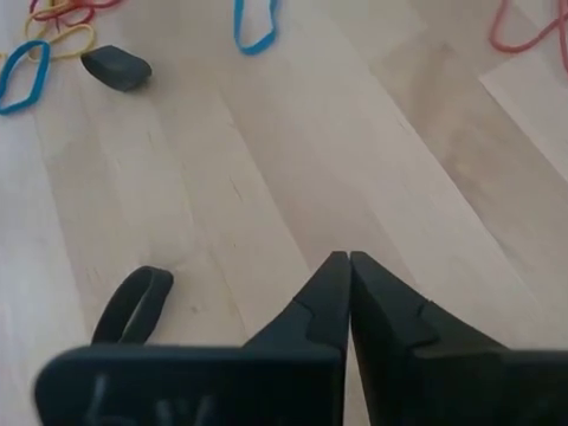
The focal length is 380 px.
From the lens, the point at (310, 83) is about 0.250 metres away.
Comparing the point at (392, 363) with the point at (65, 64), the object at greater depth is the point at (65, 64).
Relative to the camera, the point at (189, 89) sits at a depth of 0.277 metres.
From where the picture was taken, the point at (83, 299) is about 0.251 metres away.
Looking through the camera, the point at (7, 244) is about 0.283 metres away.
In camera coordinates, the point at (317, 33) has a depth of 0.260 metres.
distance from the point at (7, 244) to the point at (83, 299) is roughly 0.082 metres
The direct distance between the point at (189, 89) and the point at (310, 83) works out to 0.088 metres.
